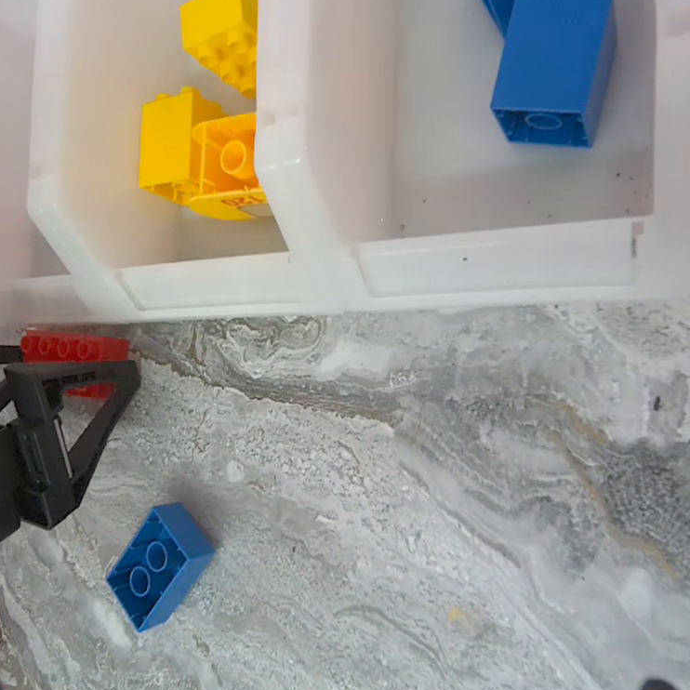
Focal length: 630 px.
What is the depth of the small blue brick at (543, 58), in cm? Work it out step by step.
Actual size ≈ 3.6 cm
Endpoints: (503, 50), (610, 73)
Size in pixels = √((610 − 503)² + (73 − 50)²) = 109 px
Depth = focal length × actual size ÷ size in pixels = 630 × 3.6 ÷ 109 = 20.8 cm
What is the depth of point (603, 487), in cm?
22.5
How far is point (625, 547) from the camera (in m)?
0.221
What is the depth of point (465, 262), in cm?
21.3
